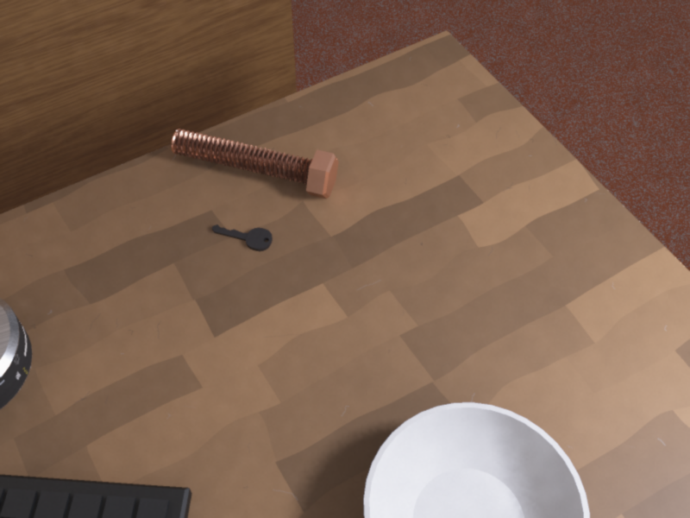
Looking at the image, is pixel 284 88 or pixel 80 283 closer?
pixel 80 283

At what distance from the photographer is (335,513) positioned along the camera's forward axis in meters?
0.475

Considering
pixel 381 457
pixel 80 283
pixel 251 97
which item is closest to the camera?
pixel 381 457

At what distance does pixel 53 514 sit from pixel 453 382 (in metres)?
0.249

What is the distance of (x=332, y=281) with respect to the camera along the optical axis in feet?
1.857

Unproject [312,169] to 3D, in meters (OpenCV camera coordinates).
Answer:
(-0.023, -0.064, 0.584)

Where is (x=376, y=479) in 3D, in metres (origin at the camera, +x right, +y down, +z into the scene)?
(0.018, 0.123, 0.455)

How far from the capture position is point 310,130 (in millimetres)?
647

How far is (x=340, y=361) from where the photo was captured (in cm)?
53.1

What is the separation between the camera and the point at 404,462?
475mm

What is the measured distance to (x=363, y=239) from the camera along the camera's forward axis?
0.587 meters

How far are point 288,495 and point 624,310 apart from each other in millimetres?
256

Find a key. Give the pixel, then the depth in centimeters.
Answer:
(250, 237), 58.3 centimeters

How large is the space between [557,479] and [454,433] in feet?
0.207

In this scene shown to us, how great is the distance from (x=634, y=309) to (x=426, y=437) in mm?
180

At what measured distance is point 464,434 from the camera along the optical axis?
1.588ft

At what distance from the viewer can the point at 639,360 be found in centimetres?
53.2

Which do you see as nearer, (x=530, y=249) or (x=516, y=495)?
(x=516, y=495)
